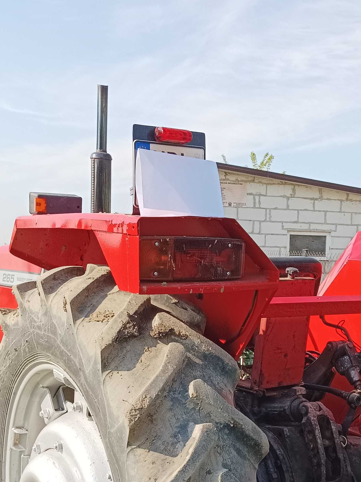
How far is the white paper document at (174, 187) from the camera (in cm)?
278.3
